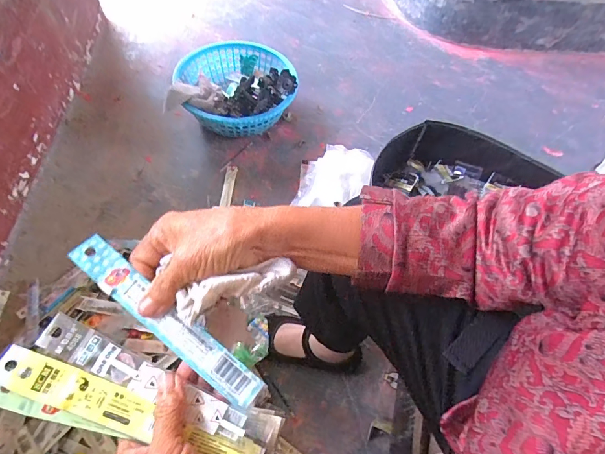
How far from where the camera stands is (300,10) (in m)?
1.428

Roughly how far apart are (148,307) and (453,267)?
0.240 meters

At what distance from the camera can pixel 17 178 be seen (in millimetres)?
874

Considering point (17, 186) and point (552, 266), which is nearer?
point (552, 266)

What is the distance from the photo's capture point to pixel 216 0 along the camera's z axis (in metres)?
1.424

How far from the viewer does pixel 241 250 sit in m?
0.275

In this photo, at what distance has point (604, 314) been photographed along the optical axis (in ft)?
0.690

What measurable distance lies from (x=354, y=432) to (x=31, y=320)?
65.3 centimetres

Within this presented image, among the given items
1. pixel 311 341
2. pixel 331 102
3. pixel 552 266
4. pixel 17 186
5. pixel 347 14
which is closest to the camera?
pixel 552 266

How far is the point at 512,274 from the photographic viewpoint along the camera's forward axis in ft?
0.933

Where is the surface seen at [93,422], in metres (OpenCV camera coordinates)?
(-0.140, 0.131, 0.253)

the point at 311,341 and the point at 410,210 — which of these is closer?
the point at 410,210

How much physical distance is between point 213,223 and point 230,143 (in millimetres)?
786

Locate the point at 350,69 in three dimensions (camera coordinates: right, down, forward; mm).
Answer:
(159, -518, 1242)

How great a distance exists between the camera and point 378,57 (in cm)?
128.9

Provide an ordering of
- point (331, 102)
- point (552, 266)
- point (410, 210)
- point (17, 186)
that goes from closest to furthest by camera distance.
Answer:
point (552, 266) < point (410, 210) < point (17, 186) < point (331, 102)

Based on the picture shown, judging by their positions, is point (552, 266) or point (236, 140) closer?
point (552, 266)

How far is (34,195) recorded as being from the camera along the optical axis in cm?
91.4

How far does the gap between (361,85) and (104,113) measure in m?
0.774

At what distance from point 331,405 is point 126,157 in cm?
78.1

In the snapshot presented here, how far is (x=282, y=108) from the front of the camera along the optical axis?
0.984 meters

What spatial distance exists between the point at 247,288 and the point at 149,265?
0.089 metres

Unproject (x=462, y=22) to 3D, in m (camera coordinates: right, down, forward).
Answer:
(0.575, -0.737, 1.356)
